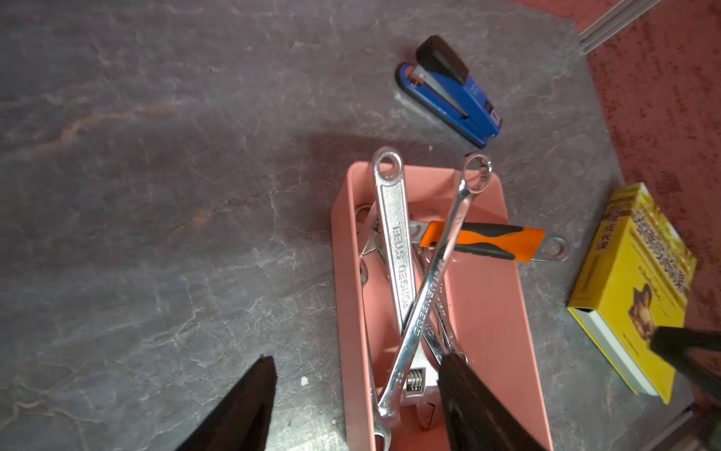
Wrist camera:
Horizontal and vertical move so the jaws point at the shiny wrench @ (x=389, y=404)?

The planar move that aligns the end effector with the shiny wrench @ (x=389, y=404) is 2.6 centimetres to the right and 13.6 centimetres down.

Work out how far left or right the salmon-pink storage box @ (x=486, y=309) is from the claw.

The side-to-side move that centers the gripper on the salmon-pink storage box @ (x=486, y=309) is 12.9 centimetres to the right.

Robot: what's my move to the blue stapler @ (x=436, y=80) in my own frame, on all axes?

The three-part move needed to put the fingertips on the blue stapler @ (x=436, y=80) is 9.7 centimetres to the right, 9.4 centimetres up and 28.8 centimetres forward.

What forward advance puts the fingertips level with the shiny wrench @ (x=389, y=404)?

Ignoring sideways offset, the shiny wrench @ (x=389, y=404) is ahead of the fingertips along the gripper's axis by 6.3 centimetres.

